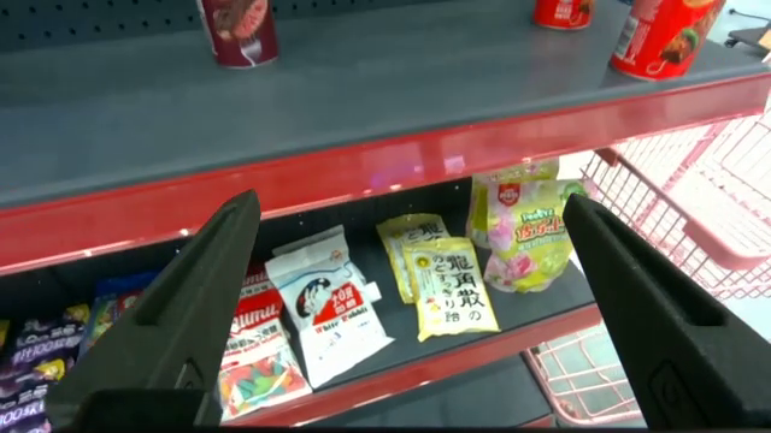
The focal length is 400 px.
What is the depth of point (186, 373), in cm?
7.9
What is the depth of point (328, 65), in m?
0.388
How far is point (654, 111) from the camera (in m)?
0.358
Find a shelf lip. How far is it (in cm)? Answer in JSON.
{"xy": [374, 389], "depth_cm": 60.0}
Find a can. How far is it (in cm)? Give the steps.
Position in the image: (239, 25)
Edge pixels: (208, 36), (274, 26)
Span in the image = sqrt((274 - 208)**2 + (36 - 26)**2) = 67 px
Real span ~ 6.3 cm
Depth = focal length * real span / span in the image = 400 * 6.3 / 67 = 37.6 cm
